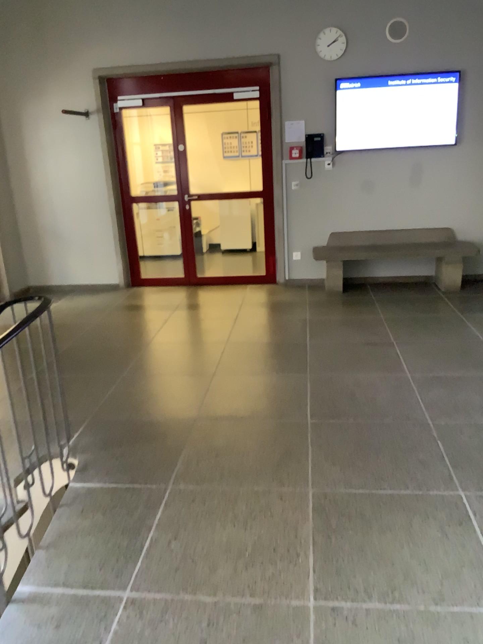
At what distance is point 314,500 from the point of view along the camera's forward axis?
2.48 metres

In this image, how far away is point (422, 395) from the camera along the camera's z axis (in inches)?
135

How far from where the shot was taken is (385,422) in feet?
10.3

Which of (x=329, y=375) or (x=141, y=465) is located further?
(x=329, y=375)

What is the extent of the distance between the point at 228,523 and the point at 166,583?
1.32ft

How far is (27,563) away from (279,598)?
1029mm

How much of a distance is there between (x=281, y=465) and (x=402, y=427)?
776 millimetres

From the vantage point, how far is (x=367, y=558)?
83.7 inches

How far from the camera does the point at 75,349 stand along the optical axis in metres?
4.59

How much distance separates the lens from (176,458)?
9.50ft

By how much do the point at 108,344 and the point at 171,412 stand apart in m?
1.49

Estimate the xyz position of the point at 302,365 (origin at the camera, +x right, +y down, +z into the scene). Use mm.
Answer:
(462, 375, 4055)

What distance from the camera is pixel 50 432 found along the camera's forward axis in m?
2.56

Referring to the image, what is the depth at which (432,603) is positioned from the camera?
6.22 ft

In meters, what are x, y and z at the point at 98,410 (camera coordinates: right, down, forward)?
(-0.92, 0.61, 3.48)

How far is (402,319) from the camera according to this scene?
4879 millimetres

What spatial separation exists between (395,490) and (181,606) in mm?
1122

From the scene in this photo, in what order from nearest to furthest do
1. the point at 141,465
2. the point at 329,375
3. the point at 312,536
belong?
1. the point at 312,536
2. the point at 141,465
3. the point at 329,375

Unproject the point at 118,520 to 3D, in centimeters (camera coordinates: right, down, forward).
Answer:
(-55, 92, 241)

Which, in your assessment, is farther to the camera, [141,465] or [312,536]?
[141,465]

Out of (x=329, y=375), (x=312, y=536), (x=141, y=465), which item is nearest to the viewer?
(x=312, y=536)

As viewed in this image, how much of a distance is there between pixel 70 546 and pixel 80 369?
2.01 m
